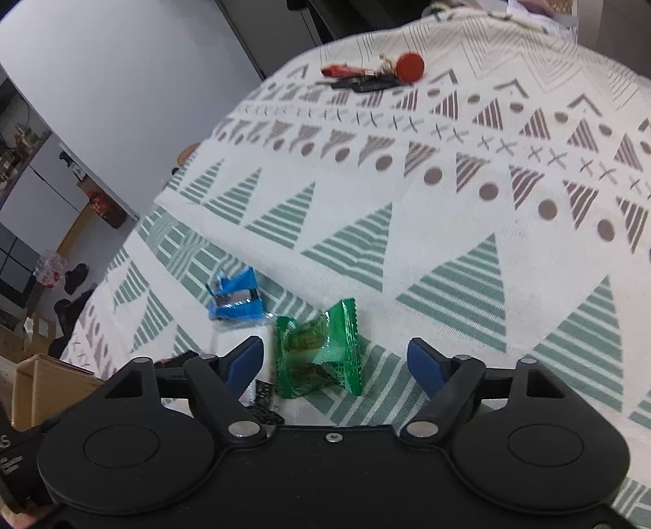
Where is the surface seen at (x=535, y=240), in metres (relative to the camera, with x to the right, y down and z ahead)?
(0.128, -0.017, 0.161)

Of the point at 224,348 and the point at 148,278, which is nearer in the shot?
the point at 224,348

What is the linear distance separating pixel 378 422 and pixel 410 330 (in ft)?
0.181

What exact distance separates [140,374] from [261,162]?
287mm

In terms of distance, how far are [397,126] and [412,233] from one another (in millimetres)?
129

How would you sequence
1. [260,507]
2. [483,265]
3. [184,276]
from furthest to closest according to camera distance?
1. [184,276]
2. [483,265]
3. [260,507]

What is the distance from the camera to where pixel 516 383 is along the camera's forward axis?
7.0 centimetres

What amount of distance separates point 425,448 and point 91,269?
1.914 meters

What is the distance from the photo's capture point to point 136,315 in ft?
0.932

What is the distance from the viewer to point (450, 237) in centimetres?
18.8

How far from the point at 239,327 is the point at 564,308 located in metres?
0.214

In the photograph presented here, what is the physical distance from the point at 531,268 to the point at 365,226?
4.71 inches

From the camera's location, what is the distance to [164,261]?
1.006 feet

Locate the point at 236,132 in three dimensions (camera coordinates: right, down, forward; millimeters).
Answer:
(-136, -188, 381)

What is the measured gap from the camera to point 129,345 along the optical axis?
0.264 metres

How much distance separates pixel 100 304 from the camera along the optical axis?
0.322 metres

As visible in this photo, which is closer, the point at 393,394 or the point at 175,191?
the point at 393,394

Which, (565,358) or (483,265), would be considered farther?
(483,265)

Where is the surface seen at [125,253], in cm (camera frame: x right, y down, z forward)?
(-29.2, -1.9, 35.3)

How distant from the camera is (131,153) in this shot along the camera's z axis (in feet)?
3.295

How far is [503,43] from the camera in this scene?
26.5 centimetres

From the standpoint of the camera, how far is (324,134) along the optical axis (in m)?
0.300

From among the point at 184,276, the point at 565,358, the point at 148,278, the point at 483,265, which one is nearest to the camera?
the point at 565,358
